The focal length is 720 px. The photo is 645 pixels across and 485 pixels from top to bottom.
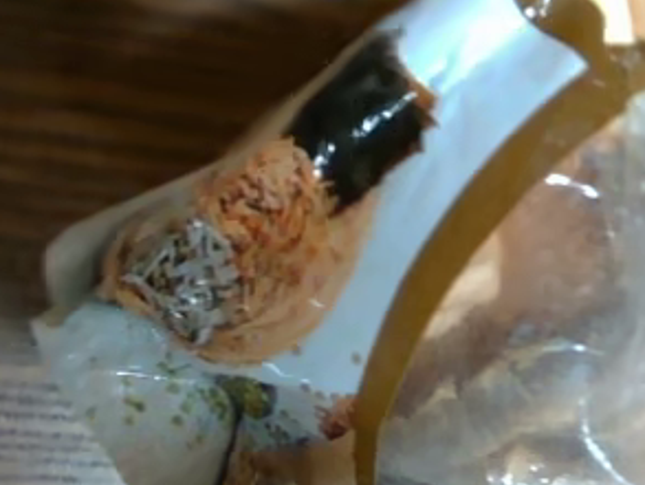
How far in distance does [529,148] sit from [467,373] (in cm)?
3.6

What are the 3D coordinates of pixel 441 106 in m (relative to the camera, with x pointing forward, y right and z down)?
(0.094, 0.015, -0.017)

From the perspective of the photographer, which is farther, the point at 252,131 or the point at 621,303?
the point at 621,303

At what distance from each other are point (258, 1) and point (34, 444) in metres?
0.070

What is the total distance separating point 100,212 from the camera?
0.090 meters

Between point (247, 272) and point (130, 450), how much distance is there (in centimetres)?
3.4

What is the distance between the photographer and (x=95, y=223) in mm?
90

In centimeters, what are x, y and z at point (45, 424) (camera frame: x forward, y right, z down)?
(10.1, -4.1, 2.7)

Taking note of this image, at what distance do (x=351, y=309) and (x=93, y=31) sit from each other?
50mm

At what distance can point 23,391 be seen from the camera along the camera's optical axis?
9.8 cm

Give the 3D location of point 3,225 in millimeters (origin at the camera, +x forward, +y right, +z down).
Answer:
(88, -41, -2)

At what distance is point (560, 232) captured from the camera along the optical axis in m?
0.107

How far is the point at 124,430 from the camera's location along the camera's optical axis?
0.102 meters

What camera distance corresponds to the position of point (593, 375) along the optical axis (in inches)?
4.68

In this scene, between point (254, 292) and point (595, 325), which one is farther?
point (595, 325)

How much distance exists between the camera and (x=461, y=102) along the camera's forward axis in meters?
0.094

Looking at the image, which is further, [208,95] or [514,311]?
[514,311]

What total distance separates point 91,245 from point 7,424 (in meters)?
0.032

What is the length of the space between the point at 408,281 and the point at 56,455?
59 mm

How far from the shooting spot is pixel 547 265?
10.9 cm

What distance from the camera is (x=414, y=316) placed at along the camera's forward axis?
10.7 centimetres
